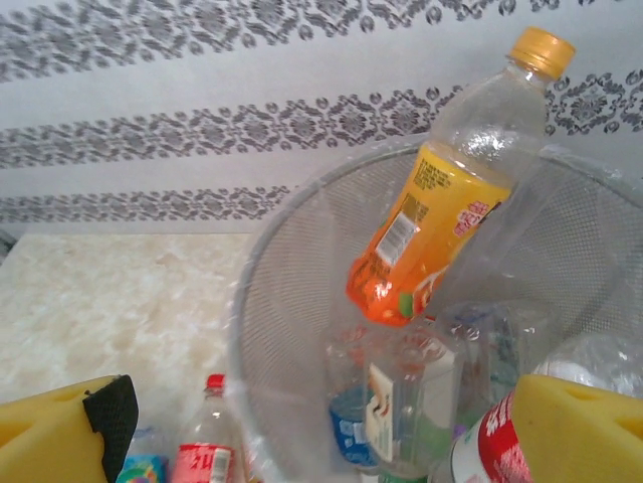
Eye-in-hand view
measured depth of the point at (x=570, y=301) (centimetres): 32
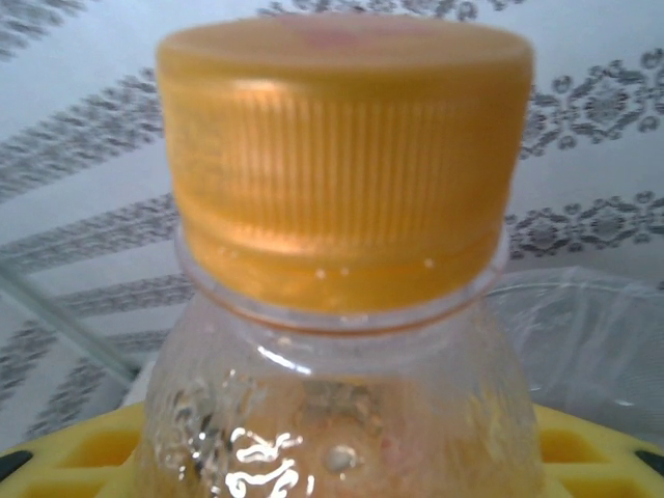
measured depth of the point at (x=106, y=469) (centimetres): 6
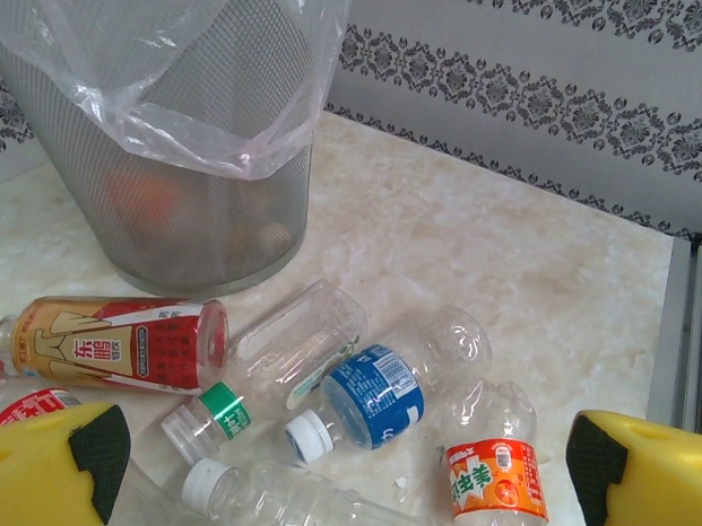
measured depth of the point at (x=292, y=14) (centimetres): 25
